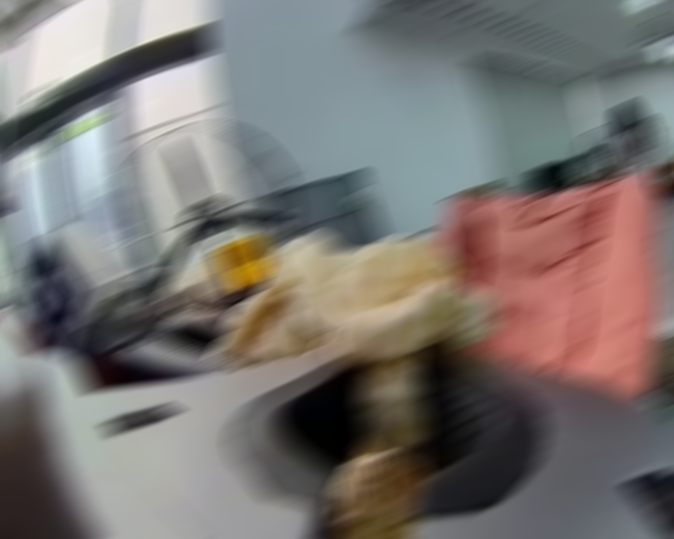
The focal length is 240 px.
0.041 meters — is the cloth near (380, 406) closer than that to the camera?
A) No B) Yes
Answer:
A)
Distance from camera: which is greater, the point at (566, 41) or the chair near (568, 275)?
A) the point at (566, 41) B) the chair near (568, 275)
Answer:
A)
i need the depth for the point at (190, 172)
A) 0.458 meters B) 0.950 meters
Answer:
B)
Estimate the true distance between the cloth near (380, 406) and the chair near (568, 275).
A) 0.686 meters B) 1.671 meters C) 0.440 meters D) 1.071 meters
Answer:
A)
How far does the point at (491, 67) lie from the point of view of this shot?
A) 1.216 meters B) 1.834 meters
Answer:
B)
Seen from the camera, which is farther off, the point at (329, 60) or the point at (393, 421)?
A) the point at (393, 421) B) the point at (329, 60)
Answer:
B)
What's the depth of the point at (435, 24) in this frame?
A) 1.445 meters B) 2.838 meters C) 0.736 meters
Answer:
A)
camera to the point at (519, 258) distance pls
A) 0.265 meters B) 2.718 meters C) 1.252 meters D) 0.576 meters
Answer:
D)
